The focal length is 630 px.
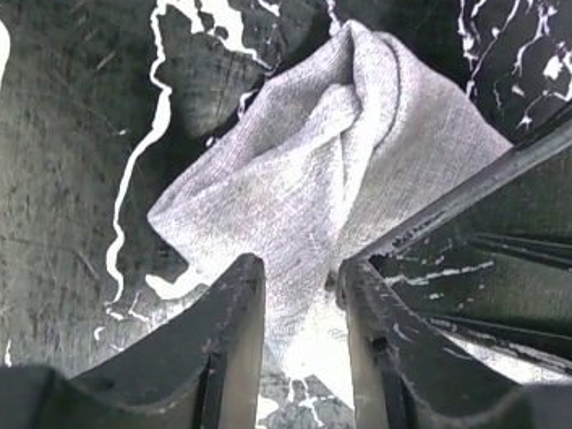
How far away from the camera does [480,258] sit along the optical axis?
5.36 inches

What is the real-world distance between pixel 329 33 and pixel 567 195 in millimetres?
85

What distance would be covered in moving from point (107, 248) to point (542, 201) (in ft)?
0.373

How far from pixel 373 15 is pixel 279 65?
32mm

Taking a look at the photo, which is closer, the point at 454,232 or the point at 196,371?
the point at 196,371

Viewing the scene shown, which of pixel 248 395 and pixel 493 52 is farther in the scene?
pixel 493 52

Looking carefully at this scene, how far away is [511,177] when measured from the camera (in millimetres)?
128

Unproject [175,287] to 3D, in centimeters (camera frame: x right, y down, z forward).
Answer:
(-3.2, 2.1, 18.5)

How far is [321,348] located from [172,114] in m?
0.082

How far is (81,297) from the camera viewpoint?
0.178 m

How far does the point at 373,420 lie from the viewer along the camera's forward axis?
3.56 inches

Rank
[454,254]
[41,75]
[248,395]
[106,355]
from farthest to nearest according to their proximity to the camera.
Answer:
[106,355] → [41,75] → [454,254] → [248,395]

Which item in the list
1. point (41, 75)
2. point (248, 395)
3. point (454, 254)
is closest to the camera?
point (248, 395)

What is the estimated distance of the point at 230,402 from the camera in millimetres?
94

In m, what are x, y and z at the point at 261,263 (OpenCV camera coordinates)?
(-0.005, 0.011, 0.141)

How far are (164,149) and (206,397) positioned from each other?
111 mm

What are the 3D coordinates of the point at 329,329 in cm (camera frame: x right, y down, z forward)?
(1.3, 3.4, 18.9)

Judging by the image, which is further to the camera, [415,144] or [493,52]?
[493,52]

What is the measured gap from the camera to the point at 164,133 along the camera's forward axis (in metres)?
0.175

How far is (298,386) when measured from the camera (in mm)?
203

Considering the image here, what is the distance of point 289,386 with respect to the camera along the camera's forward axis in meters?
0.202

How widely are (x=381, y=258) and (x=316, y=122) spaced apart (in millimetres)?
45

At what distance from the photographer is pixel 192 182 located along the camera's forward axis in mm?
174
